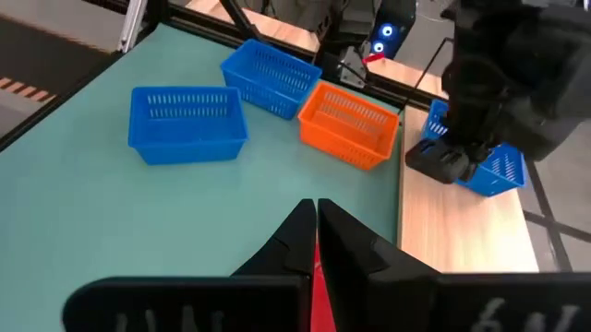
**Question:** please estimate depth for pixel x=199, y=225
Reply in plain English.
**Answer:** Looking through the camera, pixel x=199, y=225 is about 383 mm away.

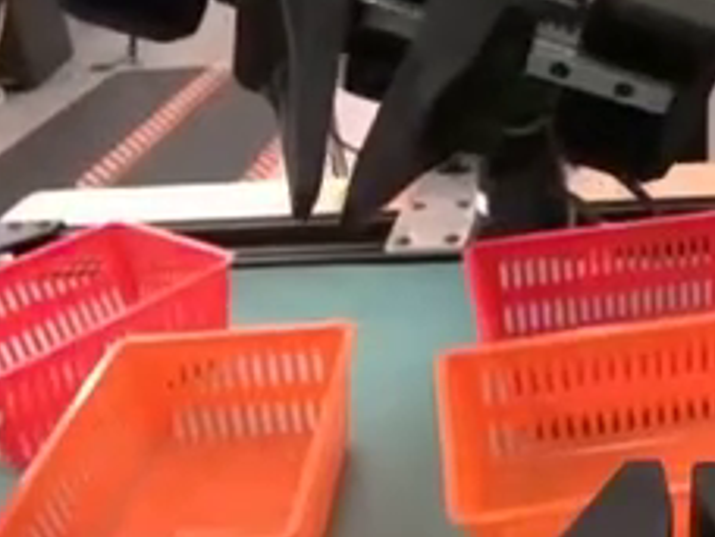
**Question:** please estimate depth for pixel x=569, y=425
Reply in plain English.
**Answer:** Looking through the camera, pixel x=569, y=425 is about 451 mm away.

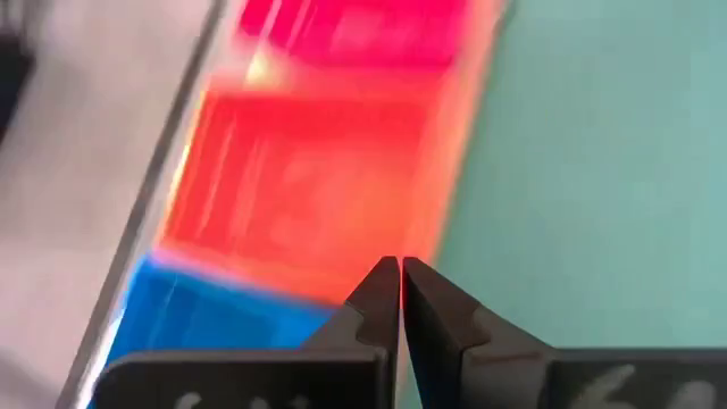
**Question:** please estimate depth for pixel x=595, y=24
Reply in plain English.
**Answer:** Looking through the camera, pixel x=595, y=24 is about 274 mm away.

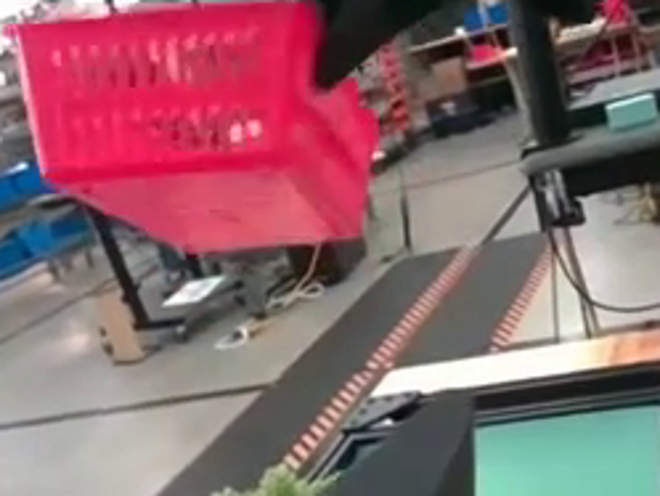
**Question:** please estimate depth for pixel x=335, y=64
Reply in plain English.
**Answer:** Looking through the camera, pixel x=335, y=64 is about 342 mm away.

